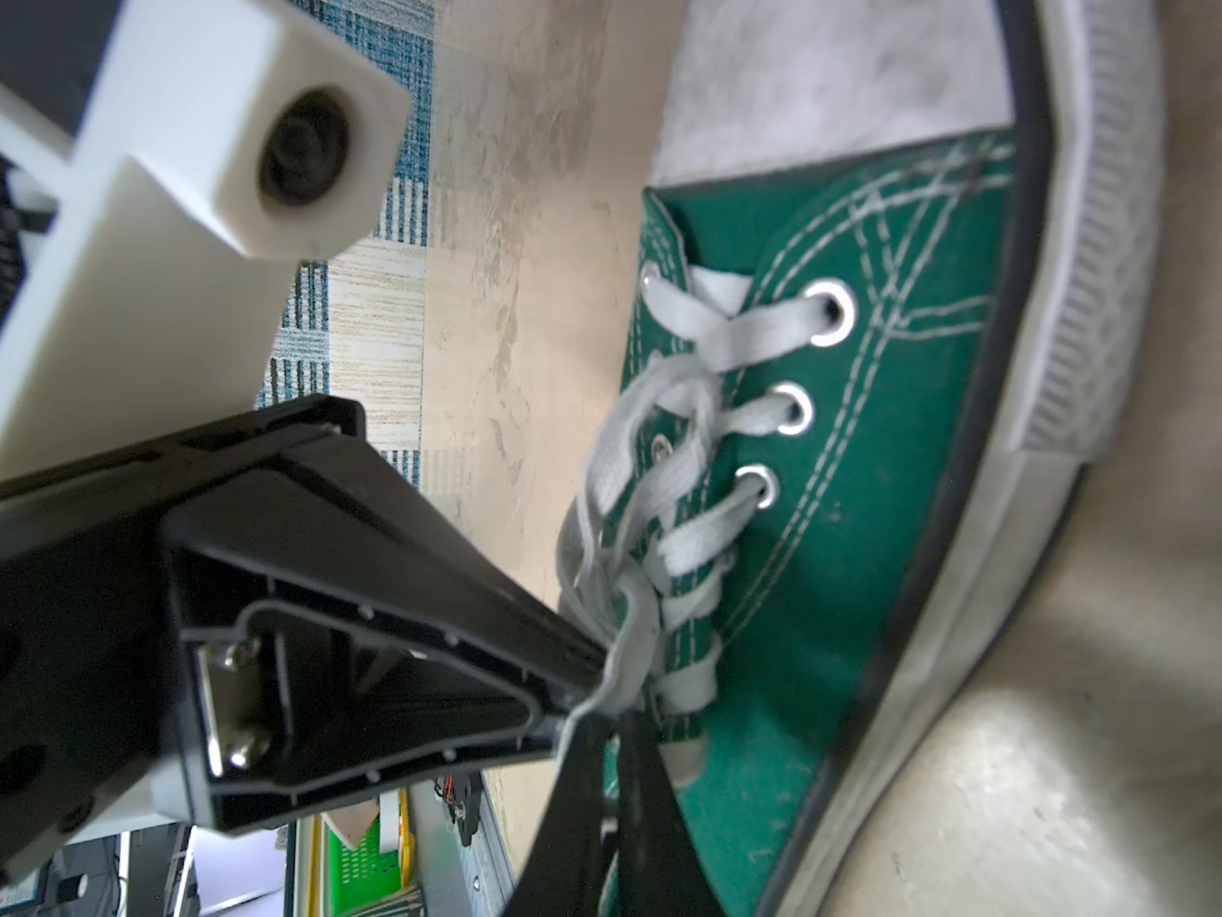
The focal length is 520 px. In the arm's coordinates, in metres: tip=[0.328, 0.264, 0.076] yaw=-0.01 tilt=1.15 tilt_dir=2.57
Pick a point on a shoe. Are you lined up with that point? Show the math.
Shoe: at (879, 515)
Spot straight below the gripper: (691, 722)
Gap right in the picture ≈ 0.035 m
Gap up in the picture ≈ 0.040 m
Picture right, in the arm's axes = (cos(yaw), sin(yaw)) = (cos(-0.01), sin(-0.01)) = (1.000, -0.010)
Picture up, in the arm's axes = (-sin(yaw), cos(yaw)) = (0.010, 1.000)
Move = gap right · picture right + gap up · picture up = 0.035 · (1.000, -0.010) + 0.040 · (0.010, 1.000) = (0.035, 0.040) m
Target = tip + move = (0.328, 0.264) + (0.035, 0.040) = (0.363, 0.304) m
Length of the move = √(0.035² + 0.040²) = 0.053 m
Lined up (within 0.02 m)? 0.053 ≥ 0.02, so no
